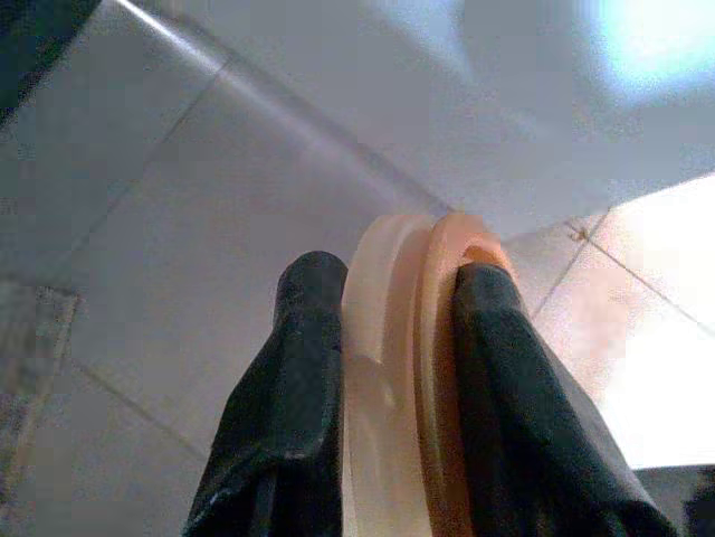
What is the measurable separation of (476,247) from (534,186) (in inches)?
15.91

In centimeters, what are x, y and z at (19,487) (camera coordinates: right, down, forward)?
(-47.5, 30.5, 63.3)

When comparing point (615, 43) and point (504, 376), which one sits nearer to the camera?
point (504, 376)

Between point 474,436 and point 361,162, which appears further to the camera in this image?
point 361,162

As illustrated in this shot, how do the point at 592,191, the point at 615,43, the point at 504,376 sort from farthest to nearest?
the point at 592,191, the point at 615,43, the point at 504,376

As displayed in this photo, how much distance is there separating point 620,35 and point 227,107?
56.6 centimetres

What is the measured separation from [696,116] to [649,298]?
0.488 metres

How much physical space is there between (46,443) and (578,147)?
76.0 centimetres

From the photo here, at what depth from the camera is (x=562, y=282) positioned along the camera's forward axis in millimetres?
665

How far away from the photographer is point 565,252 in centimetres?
66.9

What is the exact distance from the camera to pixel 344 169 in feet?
2.189

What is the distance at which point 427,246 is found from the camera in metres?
0.093

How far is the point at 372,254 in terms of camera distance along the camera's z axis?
0.307ft

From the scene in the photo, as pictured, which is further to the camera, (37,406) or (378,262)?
(37,406)

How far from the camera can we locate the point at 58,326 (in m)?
0.652

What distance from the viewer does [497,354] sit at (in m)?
0.065

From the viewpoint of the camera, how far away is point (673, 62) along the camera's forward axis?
0.795 ft

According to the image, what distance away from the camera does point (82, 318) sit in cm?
65.4

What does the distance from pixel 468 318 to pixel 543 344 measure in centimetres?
1.2

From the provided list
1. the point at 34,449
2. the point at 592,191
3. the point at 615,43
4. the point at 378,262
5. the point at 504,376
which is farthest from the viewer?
the point at 34,449

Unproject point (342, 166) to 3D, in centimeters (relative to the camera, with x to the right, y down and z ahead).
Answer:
(-2.8, -14.9, 66.8)

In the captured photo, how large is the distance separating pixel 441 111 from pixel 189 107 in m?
0.422

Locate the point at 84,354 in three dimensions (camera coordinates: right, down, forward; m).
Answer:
(-0.397, 0.124, 0.650)
